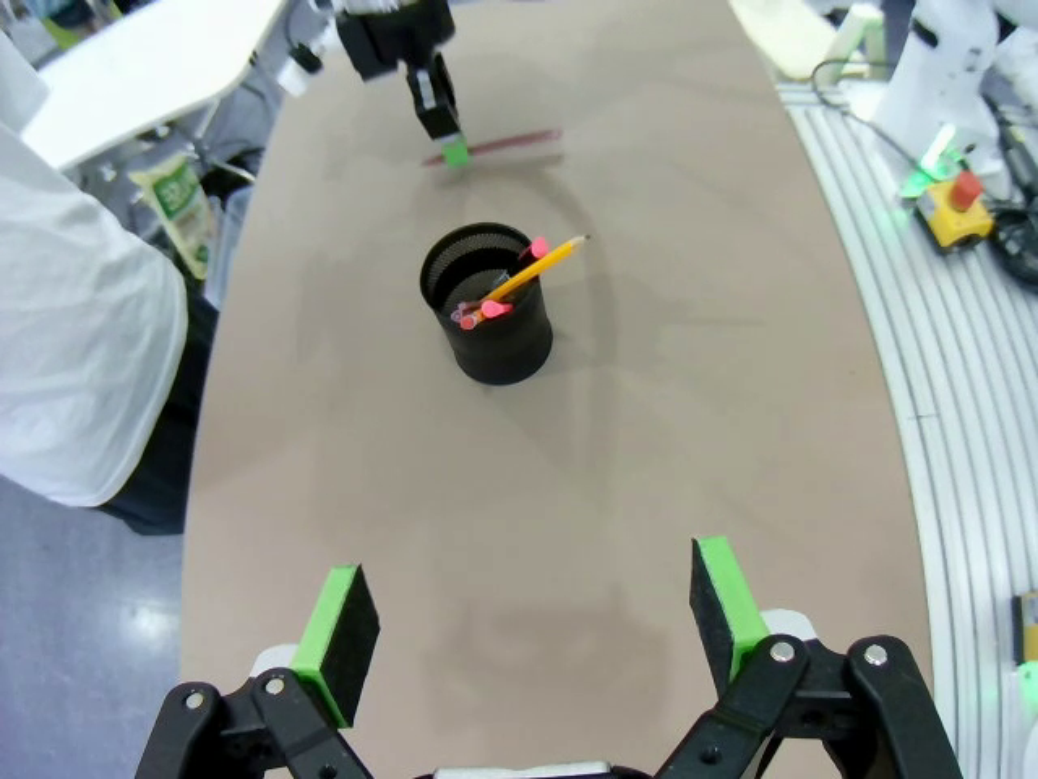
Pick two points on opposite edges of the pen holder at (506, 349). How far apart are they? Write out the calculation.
Real span ≈ 12.3 cm
Edge pixels: (466, 228), (504, 384)
Apparent span = √((504 − 466)² + (384 − 228)²) = 161 px
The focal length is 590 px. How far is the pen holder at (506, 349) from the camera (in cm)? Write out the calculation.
Distance from the camera = focal length × real span ÷ apparent span = 590 × 12.3 ÷ 161 = 45.1 cm
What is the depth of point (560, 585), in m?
0.401
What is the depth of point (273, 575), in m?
0.430
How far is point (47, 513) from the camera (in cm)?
154.8
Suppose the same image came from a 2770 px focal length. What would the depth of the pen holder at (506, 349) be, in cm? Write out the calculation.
Distance from the camera = focal length × real span ÷ apparent span = 2770 × 12.3 ÷ 161 = 211.6 cm
